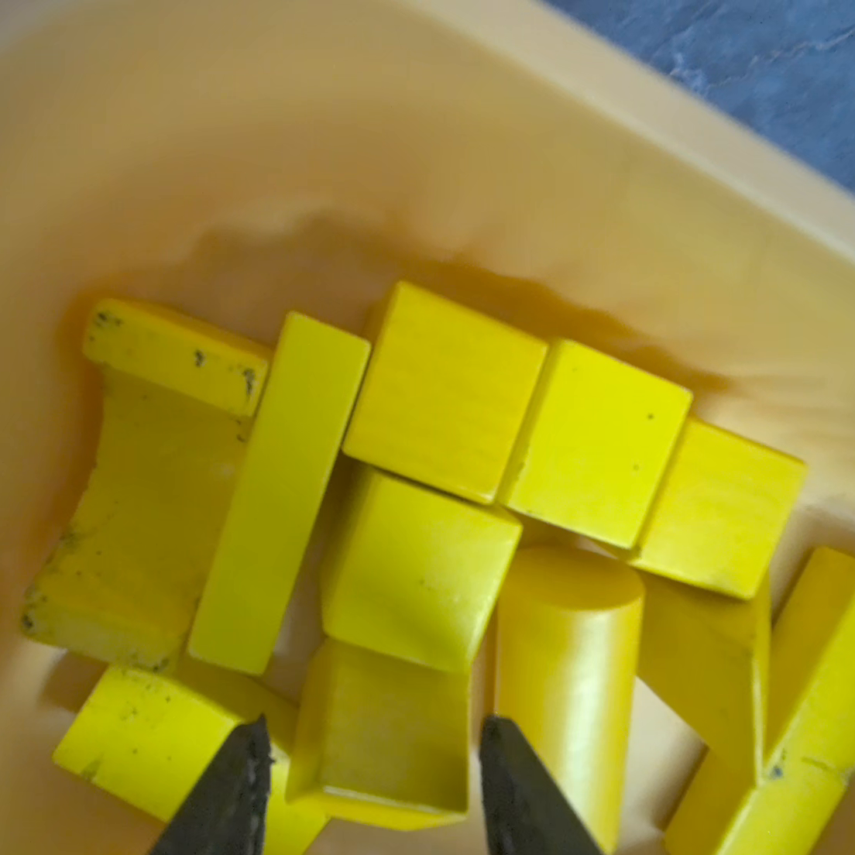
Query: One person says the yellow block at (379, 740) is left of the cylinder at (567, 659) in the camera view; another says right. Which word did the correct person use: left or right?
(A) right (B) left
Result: (B)
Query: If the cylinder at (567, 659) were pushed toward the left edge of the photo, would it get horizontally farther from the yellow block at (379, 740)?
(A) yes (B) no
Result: (B)
